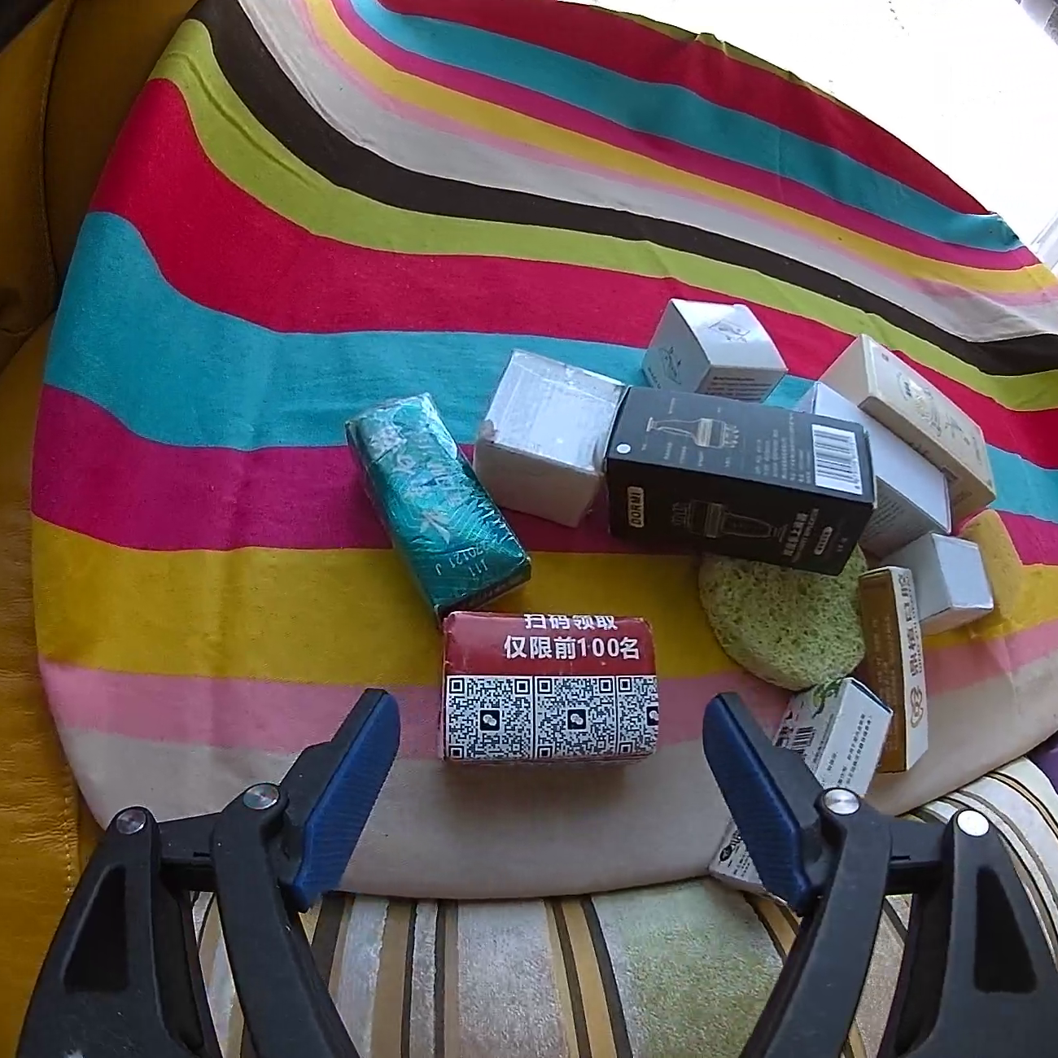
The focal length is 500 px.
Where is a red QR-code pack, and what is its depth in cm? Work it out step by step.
Position in the image: (549, 691)
Endpoints: (550, 614), (550, 762)
Apparent size = 762 - 614 = 148 px
True size ~ 3.9 cm
Depth = focal length * true size / apparent size = 500 * 3.9 / 148 = 13.2 cm
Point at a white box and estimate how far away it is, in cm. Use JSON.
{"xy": [546, 448], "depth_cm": 14.5}
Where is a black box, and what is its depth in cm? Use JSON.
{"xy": [738, 477], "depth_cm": 13.1}
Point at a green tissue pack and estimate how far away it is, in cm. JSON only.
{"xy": [436, 505], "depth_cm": 14.0}
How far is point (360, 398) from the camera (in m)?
0.180
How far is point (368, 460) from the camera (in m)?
0.143
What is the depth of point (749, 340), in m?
0.175
